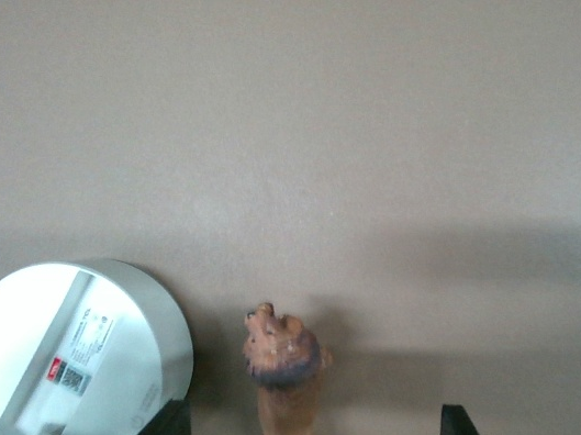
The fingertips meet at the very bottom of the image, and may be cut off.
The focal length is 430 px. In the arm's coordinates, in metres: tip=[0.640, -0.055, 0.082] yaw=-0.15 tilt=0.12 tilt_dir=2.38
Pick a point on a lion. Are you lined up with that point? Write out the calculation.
Lion: at (283, 404)
Spot straight below the gripper: (339, 370)
Gap right in the image ~ -0.018 m
Gap up in the image ~ 0.000 m
Image right, in the arm's axes = (cos(yaw), sin(yaw)) = (cos(-0.15), sin(-0.15)) = (0.989, -0.149)
Image up, in the arm's axes = (-sin(yaw), cos(yaw)) = (0.149, 0.989)
Move = gap right * image right + gap up * image up = -0.018 * (0.989, -0.149) + 0.000 * (0.149, 0.989) = (-0.018, 0.003) m
Target = tip + move = (0.640, -0.055) + (-0.018, 0.003) = (0.622, -0.052) m
Distance to move = sqrt((-0.018)**2 + 0.003**2) = 0.018 m
Lined up (within 0.02 m)? 0.018 < 0.02, so yes
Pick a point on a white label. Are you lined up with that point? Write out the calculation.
White label: at (84, 349)
Spot straight below the gripper: (339, 370)
Gap right in the image ~ -0.138 m
Gap up in the image ~ 0.019 m
Image right, in the arm's axes = (cos(yaw), sin(yaw)) = (cos(-0.15), sin(-0.15)) = (0.989, -0.149)
Image up, in the arm's axes = (-sin(yaw), cos(yaw)) = (0.149, 0.989)
Move = gap right * image right + gap up * image up = -0.138 * (0.989, -0.149) + 0.019 * (0.149, 0.989) = (-0.134, 0.039) m
Target = tip + move = (0.640, -0.055) + (-0.134, 0.039) = (0.506, -0.016) m
Distance to move = sqrt((-0.134)**2 + 0.039**2) = 0.140 m
Lined up (within 0.02 m)? 0.140 >= 0.02, so no
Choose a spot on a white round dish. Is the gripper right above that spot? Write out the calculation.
White round dish: at (154, 319)
Spot straight below the gripper: (339, 370)
Gap right in the image ~ -0.096 m
Gap up in the image ~ 0.035 m
Image right, in the arm's axes = (cos(yaw), sin(yaw)) = (cos(-0.15), sin(-0.15)) = (0.989, -0.149)
Image up, in the arm's axes = (-sin(yaw), cos(yaw)) = (0.149, 0.989)
Move = gap right * image right + gap up * image up = -0.096 * (0.989, -0.149) + 0.035 * (0.149, 0.989) = (-0.090, 0.049) m
Target = tip + move = (0.640, -0.055) + (-0.090, 0.049) = (0.550, -0.006) m
Distance to move = sqrt((-0.090)**2 + 0.049**2) = 0.102 m
Lined up (within 0.02 m)? 0.102 >= 0.02, so no
